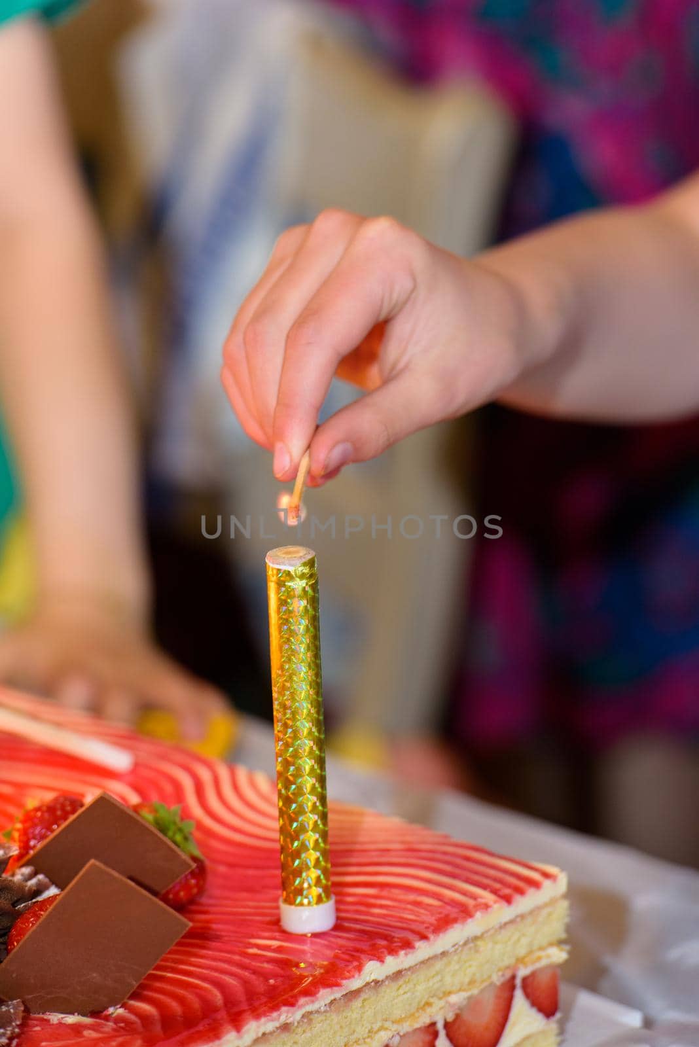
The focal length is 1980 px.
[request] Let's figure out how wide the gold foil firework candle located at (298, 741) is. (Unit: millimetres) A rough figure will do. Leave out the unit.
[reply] 14
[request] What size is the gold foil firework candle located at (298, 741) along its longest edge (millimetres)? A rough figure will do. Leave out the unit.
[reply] 116
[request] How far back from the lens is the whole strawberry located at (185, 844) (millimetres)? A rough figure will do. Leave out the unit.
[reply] 635
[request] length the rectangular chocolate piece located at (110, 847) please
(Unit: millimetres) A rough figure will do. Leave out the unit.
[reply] 45
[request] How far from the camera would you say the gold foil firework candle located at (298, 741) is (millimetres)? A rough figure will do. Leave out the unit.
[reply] 591
